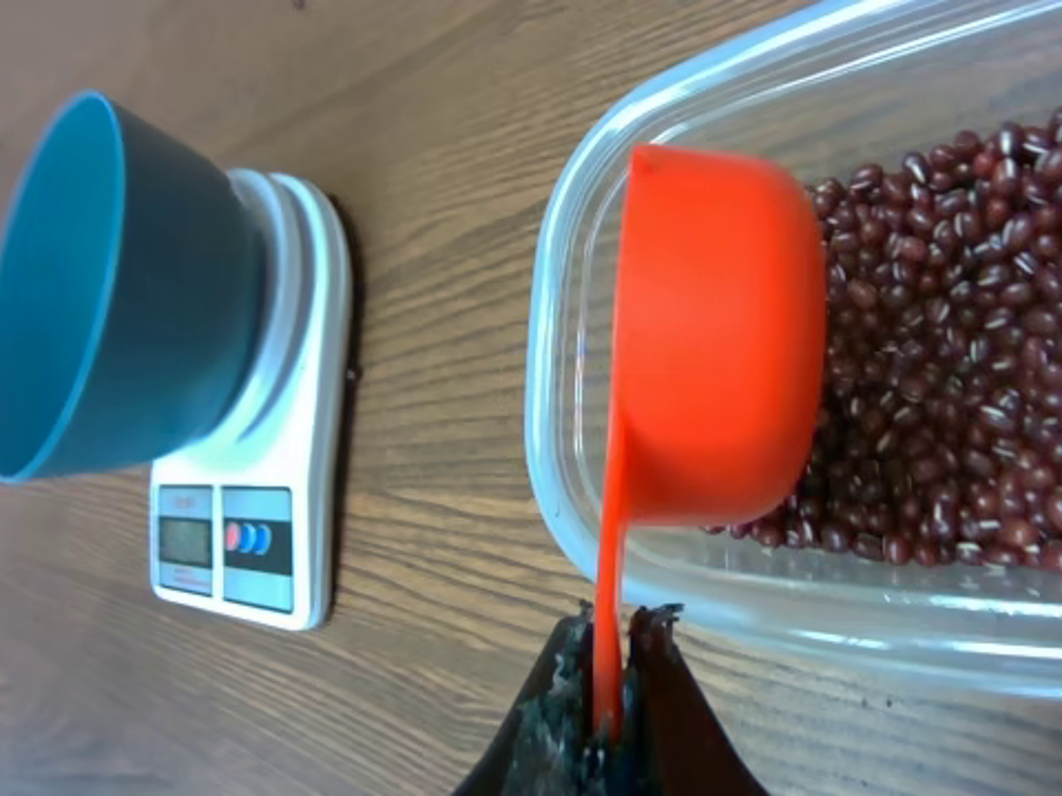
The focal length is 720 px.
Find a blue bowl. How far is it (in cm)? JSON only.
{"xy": [127, 290], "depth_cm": 25.2}
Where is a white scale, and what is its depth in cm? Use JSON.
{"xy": [244, 487], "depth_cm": 33.5}
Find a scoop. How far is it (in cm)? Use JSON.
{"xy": [720, 277], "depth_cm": 9.3}
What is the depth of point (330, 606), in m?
0.317
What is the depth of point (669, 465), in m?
0.097
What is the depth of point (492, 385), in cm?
27.9
